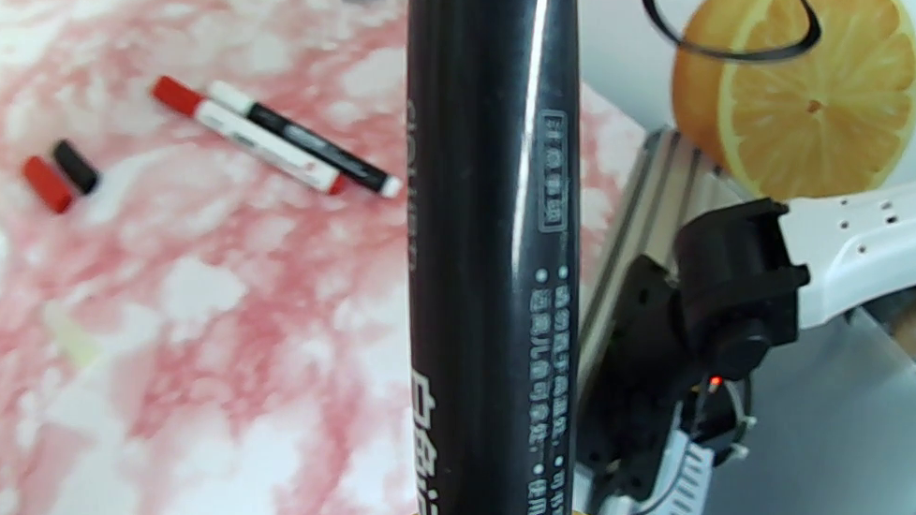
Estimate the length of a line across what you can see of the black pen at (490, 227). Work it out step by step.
Physical size: about 1.3 cm
Endpoints: (408, 227), (579, 227)
Size in pixels = 579 - 408 = 171 px
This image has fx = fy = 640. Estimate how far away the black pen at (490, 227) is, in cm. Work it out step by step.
Distance from the camera = focal length * physical size / size in pixels = 640 * 1.3 / 171 = 4.9 cm
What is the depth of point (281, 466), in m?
0.283
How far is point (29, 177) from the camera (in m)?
0.279
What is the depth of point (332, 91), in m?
0.448
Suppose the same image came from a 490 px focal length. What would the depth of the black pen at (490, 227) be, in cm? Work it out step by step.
Distance from the camera = focal length * physical size / size in pixels = 490 * 1.3 / 171 = 3.7 cm
